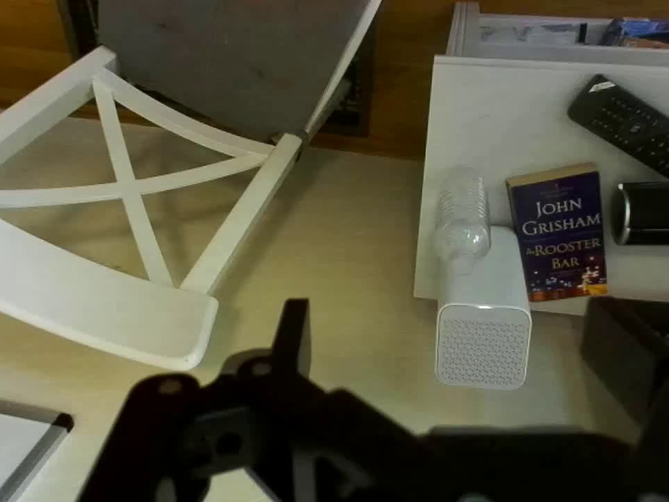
> Does the surface at (605,406) or the surface at (663,394) sit farther from the camera?
surface at (605,406)
> Which object has the greater depth, the surface at (318,162) or the surface at (231,180)?
surface at (318,162)
> Is the distance from the camera to the surface at (167,60) greater than the distance to the surface at (158,138)? Write 1 for yes and 0 for no.
0
> depth of the surface at (387,53)
Give it in inches.
47
